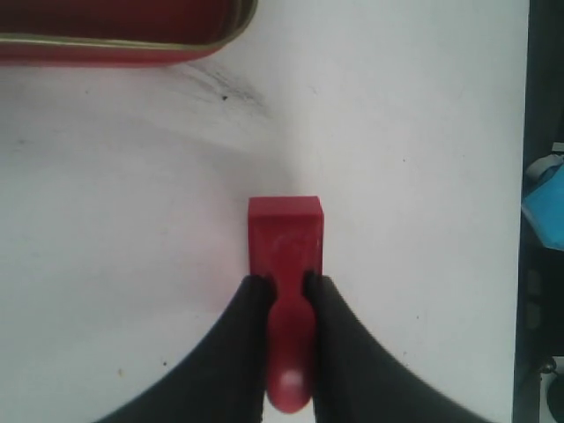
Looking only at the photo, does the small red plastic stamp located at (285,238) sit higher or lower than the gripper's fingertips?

Higher.

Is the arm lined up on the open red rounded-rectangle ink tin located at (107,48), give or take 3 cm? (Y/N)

N.

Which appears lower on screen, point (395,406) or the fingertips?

Point (395,406).

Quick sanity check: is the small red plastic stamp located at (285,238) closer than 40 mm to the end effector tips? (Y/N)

Y.

